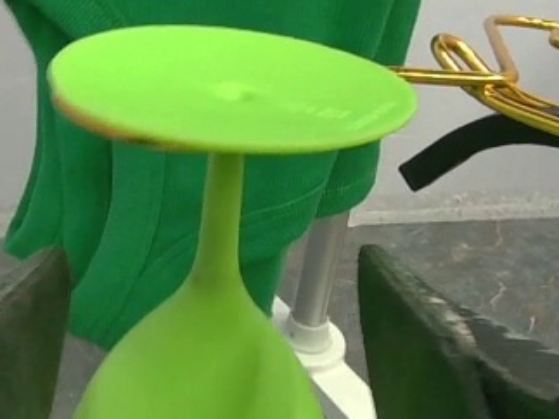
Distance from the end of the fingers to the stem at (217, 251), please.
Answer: roughly 0.5 centimetres
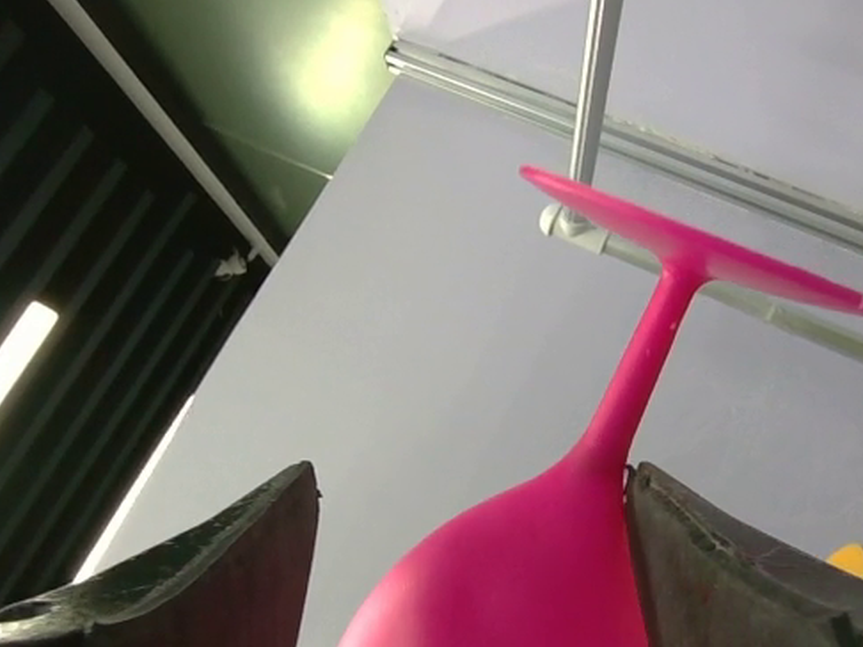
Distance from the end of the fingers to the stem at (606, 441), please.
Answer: roughly 3.1 centimetres
